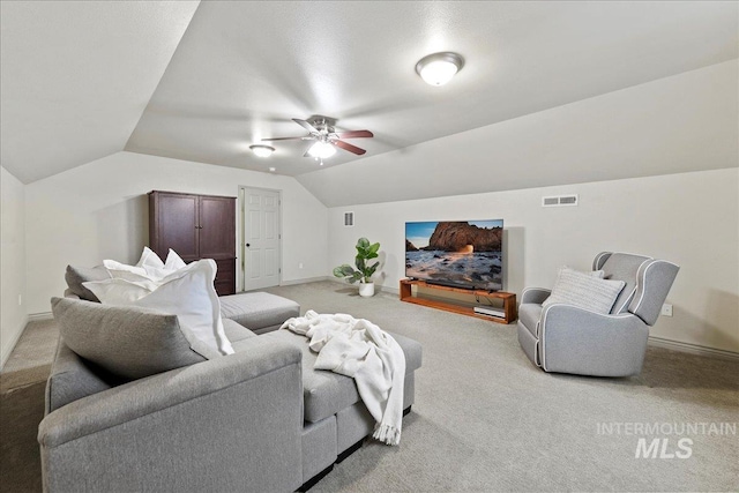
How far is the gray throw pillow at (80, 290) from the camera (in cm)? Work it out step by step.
Edges: (64, 277), (109, 277)
True size ≈ 30.1 cm
Apparent size = 109 - 64 = 45 px
Focal length ≈ 300 px
Depth = focal length * true size / apparent size = 300 * 30.1 / 45 = 200.7 cm
